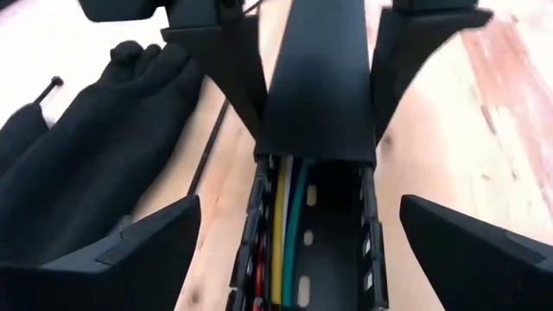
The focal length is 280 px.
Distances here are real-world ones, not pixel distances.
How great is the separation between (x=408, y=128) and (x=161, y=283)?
16.7 cm

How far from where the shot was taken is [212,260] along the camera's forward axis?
138mm

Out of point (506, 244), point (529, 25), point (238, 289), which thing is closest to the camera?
point (506, 244)

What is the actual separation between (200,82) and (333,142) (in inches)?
5.07

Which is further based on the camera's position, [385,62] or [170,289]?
[385,62]

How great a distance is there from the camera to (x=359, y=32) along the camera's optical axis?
0.153 m

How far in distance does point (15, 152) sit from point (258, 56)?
0.158m

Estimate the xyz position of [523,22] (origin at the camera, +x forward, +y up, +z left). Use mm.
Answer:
(253, 124, -223)

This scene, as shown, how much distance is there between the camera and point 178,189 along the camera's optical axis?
16.1 centimetres

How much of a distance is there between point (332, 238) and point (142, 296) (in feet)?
0.294

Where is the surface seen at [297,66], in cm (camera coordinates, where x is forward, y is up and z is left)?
(14.3, 4.7, -1.0)

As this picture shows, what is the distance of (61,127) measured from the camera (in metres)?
0.157

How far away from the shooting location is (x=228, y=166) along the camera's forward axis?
0.170 metres

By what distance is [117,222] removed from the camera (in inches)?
5.65

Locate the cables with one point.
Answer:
[292,225]

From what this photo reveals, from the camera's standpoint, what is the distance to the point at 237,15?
0.113 m

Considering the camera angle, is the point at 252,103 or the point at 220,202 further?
the point at 220,202

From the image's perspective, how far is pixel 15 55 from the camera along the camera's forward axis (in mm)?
241
